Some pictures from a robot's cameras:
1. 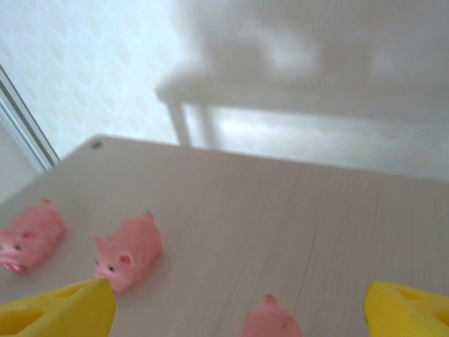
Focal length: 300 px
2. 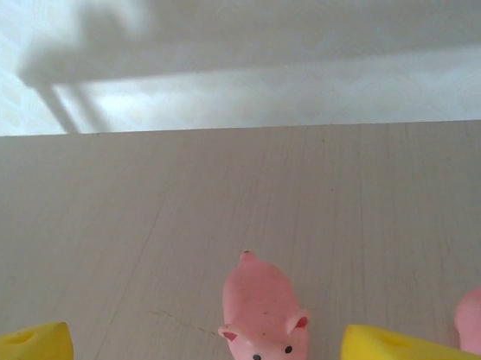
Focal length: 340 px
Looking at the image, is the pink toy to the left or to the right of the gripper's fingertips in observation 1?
left
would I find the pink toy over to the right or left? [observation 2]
right
